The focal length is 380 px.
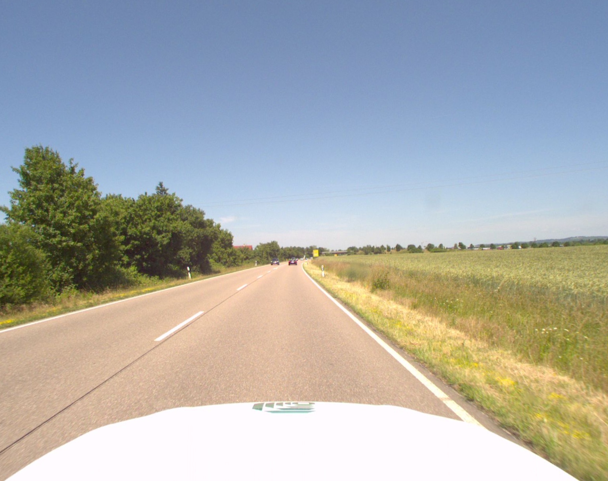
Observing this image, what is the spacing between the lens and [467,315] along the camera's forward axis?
10131 millimetres

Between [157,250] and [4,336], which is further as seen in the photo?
[157,250]

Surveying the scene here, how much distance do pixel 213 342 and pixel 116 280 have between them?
65.4ft

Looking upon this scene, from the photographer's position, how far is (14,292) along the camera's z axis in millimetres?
13247

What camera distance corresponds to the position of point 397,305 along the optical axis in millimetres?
13433

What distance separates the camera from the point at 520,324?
30.3 feet

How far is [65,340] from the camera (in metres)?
7.22

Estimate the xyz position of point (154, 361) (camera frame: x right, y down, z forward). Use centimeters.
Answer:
(-230, 183, 568)

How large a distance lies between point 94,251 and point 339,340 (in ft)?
57.0

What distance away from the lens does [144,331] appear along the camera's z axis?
802 centimetres

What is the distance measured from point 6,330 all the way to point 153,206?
73.5 ft

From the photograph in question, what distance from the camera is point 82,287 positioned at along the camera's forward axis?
20163 millimetres

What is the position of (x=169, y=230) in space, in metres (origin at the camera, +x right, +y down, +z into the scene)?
(-10.53, -0.75, 29.27)

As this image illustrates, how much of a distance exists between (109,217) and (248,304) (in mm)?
11482

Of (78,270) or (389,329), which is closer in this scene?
(389,329)

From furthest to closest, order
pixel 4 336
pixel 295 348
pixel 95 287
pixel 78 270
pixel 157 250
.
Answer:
pixel 157 250 → pixel 95 287 → pixel 78 270 → pixel 4 336 → pixel 295 348

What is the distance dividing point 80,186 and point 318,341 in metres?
20.6

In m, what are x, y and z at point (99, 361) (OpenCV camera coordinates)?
(-3.17, 1.85, 5.67)

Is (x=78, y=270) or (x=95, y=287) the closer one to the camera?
(x=78, y=270)

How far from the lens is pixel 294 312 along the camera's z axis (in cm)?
1077

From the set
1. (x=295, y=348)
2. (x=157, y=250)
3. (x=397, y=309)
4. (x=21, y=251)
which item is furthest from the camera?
(x=157, y=250)

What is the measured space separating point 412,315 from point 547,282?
4.65 metres

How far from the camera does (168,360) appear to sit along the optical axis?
573cm
